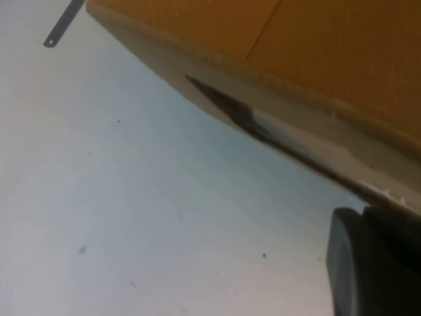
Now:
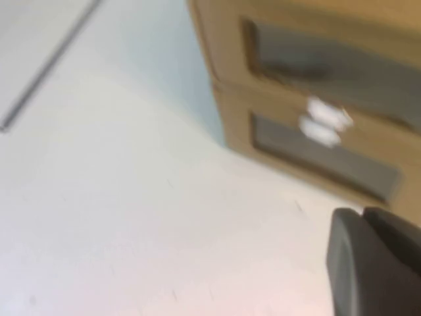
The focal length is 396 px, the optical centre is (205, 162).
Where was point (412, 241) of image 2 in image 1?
on the gripper
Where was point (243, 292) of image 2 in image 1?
hidden
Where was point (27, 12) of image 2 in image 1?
out of view
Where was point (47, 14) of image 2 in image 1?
out of view
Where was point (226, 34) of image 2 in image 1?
out of view
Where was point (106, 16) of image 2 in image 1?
out of view
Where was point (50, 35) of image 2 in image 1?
out of view
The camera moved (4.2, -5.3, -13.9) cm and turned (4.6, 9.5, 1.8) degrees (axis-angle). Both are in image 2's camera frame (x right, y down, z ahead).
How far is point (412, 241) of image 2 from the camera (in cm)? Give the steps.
In image 1: it moves with the camera, so can't triangulate
Depth ≈ 8.6 cm
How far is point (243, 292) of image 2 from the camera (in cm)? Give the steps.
In image 1: hidden, so can't triangulate
Depth ≈ 45.8 cm
